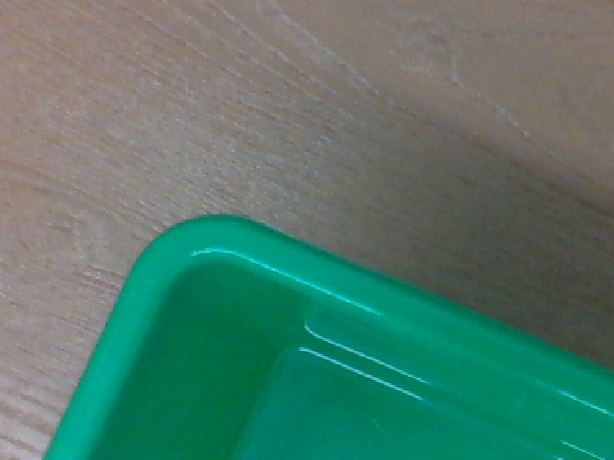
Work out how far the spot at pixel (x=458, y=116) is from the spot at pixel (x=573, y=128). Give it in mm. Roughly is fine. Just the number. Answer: 45
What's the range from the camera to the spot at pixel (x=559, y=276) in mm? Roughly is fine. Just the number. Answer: 383
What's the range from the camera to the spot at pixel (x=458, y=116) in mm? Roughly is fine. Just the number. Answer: 392
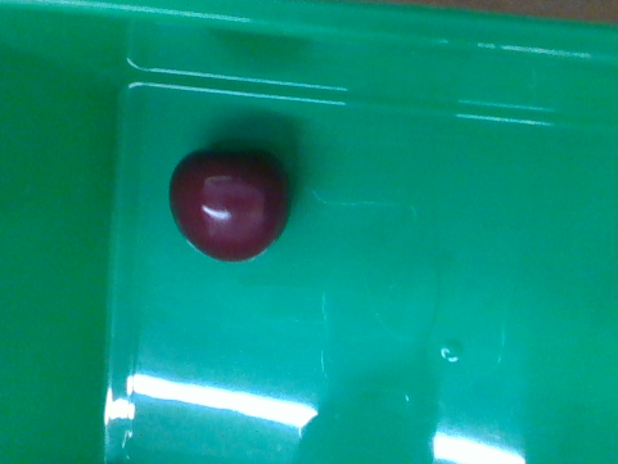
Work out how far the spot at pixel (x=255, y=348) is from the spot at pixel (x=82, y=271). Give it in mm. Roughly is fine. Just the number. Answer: 91
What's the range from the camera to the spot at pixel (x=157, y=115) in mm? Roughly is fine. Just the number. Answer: 377
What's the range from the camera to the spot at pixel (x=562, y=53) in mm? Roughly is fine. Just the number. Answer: 234
